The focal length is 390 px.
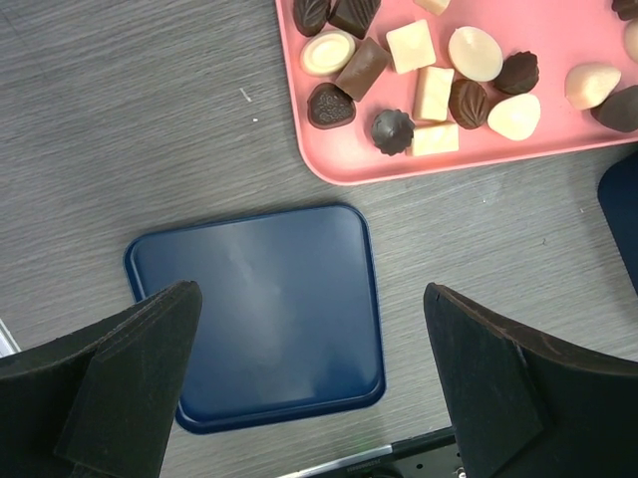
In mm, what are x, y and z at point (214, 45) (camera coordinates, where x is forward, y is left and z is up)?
(259, 70, 130)

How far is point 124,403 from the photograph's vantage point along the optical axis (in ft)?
0.296

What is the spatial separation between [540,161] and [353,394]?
24.8 cm

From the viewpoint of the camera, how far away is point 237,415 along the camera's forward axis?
1.149ft

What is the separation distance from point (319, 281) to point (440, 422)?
7.37 inches

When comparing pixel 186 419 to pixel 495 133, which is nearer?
pixel 495 133

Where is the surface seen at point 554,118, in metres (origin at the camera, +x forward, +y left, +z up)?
(0.284, -0.172, 0.090)

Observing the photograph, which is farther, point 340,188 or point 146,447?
point 340,188

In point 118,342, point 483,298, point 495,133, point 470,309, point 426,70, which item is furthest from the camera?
point 483,298

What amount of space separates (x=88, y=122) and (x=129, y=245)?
0.089 metres

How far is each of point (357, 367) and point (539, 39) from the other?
0.943 feet

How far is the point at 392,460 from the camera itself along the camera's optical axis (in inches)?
14.69

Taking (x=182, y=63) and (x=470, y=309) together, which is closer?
(x=470, y=309)

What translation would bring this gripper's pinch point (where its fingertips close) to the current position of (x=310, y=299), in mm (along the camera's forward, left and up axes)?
(170, 4, -29)

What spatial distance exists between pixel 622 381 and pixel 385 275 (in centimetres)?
26.3

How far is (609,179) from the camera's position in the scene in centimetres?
29.6

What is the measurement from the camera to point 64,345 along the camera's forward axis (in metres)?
0.083

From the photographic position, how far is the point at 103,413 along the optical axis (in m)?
0.082

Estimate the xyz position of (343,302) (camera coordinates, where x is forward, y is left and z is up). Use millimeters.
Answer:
(321, -19, -50)

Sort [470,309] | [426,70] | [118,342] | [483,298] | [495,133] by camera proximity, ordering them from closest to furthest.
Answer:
[118,342], [470,309], [426,70], [495,133], [483,298]

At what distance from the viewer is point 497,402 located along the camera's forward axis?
0.091 m

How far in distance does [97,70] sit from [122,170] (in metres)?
0.067

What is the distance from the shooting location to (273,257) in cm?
30.6

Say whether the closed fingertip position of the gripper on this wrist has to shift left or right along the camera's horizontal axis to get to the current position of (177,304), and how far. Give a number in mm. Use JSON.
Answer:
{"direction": "left", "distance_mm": 42}

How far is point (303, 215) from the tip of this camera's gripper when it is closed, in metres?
0.153

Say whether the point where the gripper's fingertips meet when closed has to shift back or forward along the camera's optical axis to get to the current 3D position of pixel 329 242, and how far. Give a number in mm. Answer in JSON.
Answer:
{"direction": "forward", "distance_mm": 156}

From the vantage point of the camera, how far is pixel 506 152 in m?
0.287
